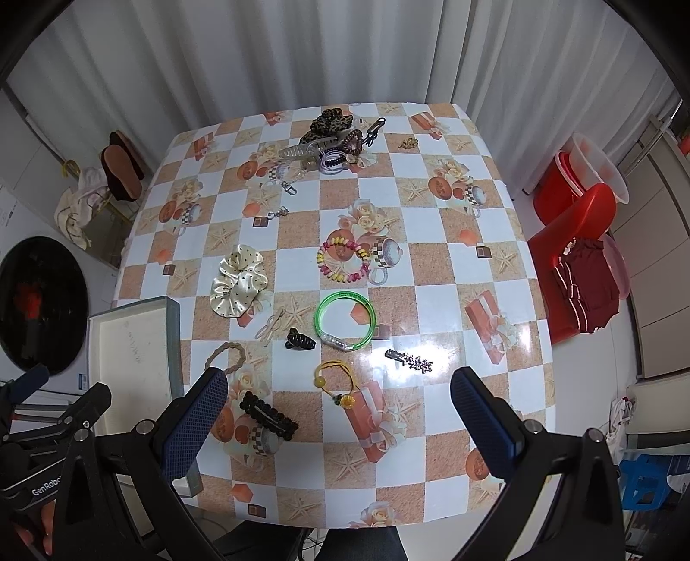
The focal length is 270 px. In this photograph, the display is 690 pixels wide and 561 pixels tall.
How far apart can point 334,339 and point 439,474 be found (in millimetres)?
231

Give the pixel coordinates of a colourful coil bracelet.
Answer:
(343,261)

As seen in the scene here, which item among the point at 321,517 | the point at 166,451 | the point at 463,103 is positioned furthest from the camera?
the point at 463,103

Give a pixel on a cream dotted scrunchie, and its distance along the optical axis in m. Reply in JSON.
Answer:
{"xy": [237, 281], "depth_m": 0.344}

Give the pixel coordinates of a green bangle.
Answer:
(345, 319)

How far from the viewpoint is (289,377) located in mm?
324

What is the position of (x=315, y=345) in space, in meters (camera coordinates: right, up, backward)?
(-0.029, -0.066, -0.335)

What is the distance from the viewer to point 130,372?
0.320 m

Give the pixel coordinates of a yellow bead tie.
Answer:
[334,382]

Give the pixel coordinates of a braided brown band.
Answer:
(227, 356)

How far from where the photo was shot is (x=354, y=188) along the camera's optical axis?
0.414 meters

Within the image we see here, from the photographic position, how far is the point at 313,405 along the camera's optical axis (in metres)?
0.311

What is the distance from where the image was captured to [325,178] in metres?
0.425

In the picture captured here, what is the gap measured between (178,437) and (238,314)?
0.298 meters

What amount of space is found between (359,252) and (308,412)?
0.225 m

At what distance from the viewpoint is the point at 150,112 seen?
54.9 centimetres

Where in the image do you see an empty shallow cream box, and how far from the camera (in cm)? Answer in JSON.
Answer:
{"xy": [130, 367], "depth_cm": 32.3}

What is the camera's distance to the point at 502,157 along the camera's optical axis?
81.4 cm

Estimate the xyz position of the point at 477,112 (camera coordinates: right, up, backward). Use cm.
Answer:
(46.1, 60.2, -63.4)

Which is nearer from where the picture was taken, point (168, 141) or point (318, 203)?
point (318, 203)

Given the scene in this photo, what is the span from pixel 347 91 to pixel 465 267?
0.621 metres

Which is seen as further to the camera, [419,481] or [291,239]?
[291,239]

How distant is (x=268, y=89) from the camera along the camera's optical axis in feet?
1.995
